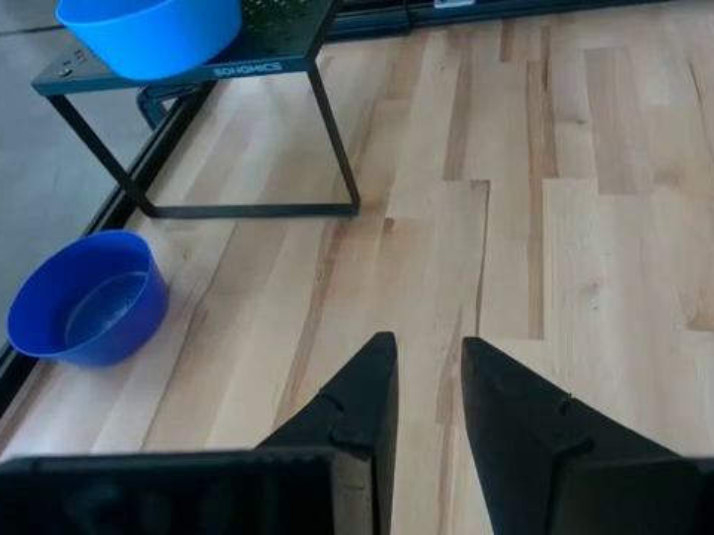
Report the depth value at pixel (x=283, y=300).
392 millimetres.
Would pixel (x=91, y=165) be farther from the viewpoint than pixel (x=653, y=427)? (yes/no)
Yes.
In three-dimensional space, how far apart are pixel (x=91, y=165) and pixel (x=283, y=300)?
2210 millimetres.
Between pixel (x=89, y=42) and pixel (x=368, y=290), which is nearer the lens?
Pixel (x=89, y=42).
